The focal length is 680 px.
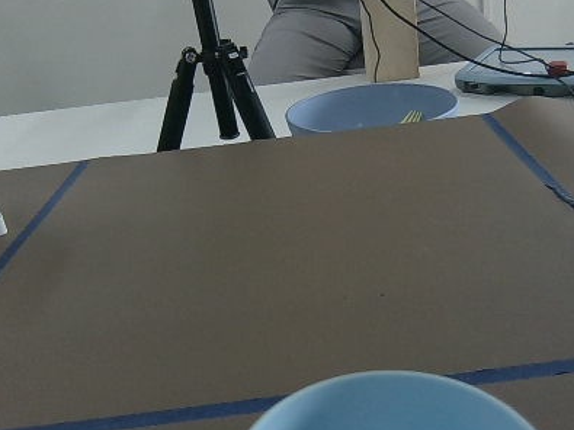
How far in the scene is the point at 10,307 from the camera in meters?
0.436

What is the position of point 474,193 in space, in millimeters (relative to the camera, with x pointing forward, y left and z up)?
(494, -139, 16)

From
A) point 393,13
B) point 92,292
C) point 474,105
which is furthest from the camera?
point 393,13

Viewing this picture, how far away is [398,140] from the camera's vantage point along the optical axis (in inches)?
24.68

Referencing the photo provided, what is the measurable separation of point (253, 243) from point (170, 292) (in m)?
0.074

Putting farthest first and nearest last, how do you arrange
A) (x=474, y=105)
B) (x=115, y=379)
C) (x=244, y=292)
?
(x=474, y=105), (x=244, y=292), (x=115, y=379)

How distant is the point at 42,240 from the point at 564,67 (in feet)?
2.662

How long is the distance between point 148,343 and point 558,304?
0.223m

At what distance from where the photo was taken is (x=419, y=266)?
1.347 ft

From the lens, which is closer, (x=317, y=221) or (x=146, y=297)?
(x=146, y=297)

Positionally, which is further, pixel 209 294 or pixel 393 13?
pixel 393 13

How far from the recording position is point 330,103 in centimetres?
82.9

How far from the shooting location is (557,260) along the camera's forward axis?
39.2cm

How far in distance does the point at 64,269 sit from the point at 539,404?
12.78 inches

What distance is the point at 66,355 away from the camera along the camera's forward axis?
379mm

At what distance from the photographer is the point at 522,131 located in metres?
0.602

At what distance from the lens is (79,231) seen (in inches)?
20.91

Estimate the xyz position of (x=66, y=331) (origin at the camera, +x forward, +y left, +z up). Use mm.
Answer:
(401, 127, -67)

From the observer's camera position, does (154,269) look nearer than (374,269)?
No

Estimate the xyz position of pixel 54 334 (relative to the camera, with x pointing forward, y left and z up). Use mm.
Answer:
(399, 133, -69)

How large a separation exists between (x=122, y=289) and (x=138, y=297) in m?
0.017

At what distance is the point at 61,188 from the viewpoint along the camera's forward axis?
0.626 meters

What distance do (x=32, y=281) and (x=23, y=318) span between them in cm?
5.0
